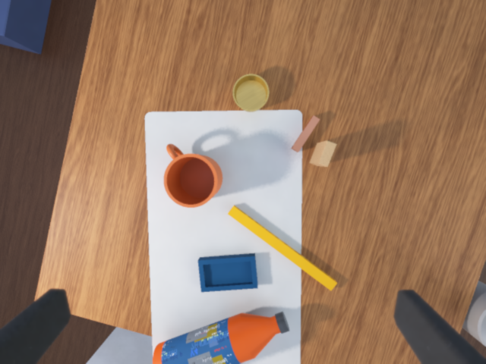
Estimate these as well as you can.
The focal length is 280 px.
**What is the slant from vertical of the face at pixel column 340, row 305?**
90°

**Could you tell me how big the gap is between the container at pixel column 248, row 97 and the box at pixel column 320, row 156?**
10.4 cm

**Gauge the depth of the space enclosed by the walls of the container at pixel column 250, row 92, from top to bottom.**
2.0 cm

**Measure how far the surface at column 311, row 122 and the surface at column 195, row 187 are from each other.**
21.6 cm

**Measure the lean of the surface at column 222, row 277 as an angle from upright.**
90°

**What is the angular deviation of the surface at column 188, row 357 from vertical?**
62°

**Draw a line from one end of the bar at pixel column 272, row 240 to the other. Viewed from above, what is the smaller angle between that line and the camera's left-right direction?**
37°

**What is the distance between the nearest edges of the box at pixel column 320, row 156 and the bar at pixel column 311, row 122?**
1.9 cm

